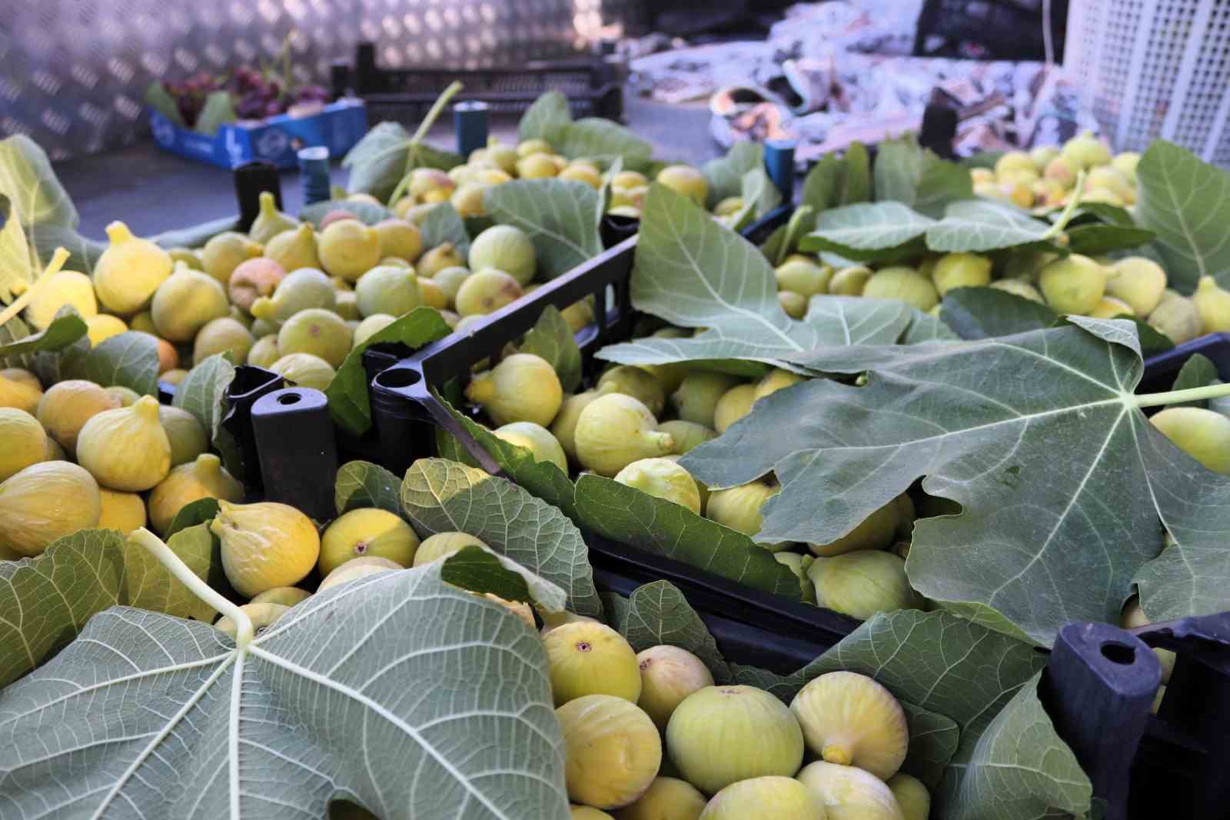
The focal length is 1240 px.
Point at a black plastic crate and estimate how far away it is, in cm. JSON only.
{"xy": [485, 85], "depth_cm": 174.4}
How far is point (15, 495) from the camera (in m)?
0.571
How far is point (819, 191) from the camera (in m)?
0.987
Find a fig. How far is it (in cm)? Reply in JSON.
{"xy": [732, 736], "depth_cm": 47.6}
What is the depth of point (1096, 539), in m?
0.575
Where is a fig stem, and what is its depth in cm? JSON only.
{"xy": [194, 582], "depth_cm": 51.3}
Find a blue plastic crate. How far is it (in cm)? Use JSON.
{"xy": [266, 135], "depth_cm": 167.8}
